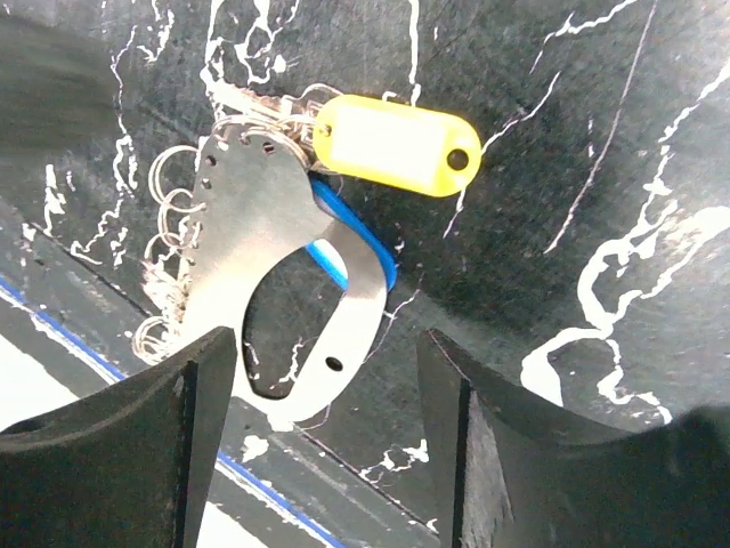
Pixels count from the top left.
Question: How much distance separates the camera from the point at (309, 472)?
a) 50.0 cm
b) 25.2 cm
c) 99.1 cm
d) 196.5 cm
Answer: b) 25.2 cm

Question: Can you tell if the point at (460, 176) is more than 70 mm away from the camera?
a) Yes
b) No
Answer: a) Yes

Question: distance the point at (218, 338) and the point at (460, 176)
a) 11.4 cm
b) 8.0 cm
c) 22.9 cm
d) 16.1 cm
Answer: b) 8.0 cm

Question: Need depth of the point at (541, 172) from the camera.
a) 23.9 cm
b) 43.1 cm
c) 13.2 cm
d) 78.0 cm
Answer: c) 13.2 cm

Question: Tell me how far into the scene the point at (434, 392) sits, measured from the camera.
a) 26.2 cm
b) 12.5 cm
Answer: b) 12.5 cm

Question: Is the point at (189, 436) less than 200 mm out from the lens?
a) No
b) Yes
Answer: b) Yes

